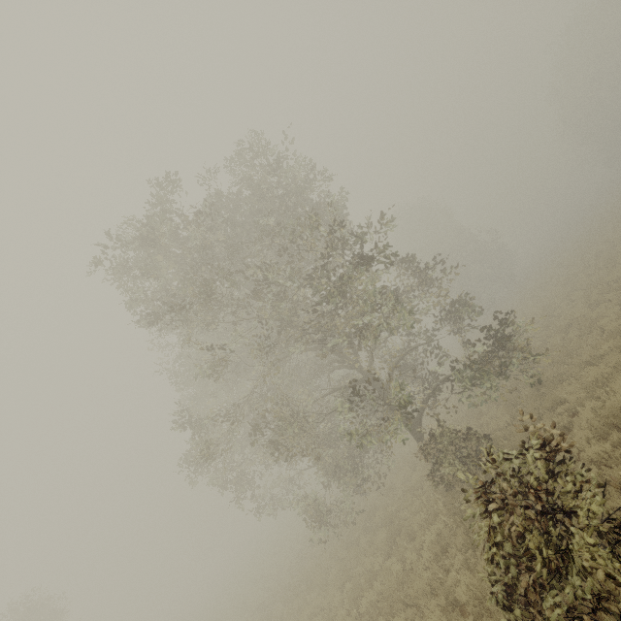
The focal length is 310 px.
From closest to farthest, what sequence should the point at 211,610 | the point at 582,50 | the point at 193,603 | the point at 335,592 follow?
the point at 335,592, the point at 211,610, the point at 582,50, the point at 193,603

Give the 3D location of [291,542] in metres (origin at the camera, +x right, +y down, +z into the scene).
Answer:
(-1.56, 19.18, 25.62)

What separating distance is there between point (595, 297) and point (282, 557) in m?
26.2

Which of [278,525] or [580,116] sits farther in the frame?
[580,116]

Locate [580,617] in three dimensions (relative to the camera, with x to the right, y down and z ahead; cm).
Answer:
(437, 496, 502)

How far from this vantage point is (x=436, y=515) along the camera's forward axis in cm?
1136

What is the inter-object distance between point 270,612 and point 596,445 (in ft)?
60.7

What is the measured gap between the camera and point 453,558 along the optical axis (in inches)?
353

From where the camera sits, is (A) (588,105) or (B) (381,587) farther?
(A) (588,105)

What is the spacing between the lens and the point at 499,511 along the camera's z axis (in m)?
4.64

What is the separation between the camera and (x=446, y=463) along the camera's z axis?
33.8ft

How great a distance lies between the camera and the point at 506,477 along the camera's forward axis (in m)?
5.45

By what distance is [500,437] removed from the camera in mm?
11688

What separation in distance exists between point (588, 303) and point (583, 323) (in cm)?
343

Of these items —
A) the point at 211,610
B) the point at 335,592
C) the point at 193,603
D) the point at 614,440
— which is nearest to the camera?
the point at 614,440

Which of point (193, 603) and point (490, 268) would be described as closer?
point (490, 268)

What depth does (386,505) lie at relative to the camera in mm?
15742

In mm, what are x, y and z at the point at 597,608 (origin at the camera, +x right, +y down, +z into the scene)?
(3838, 3994, 4156)

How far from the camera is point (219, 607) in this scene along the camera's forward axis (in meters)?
27.6

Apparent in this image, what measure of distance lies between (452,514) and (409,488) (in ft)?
14.2

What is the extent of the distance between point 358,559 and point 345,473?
3.42 m
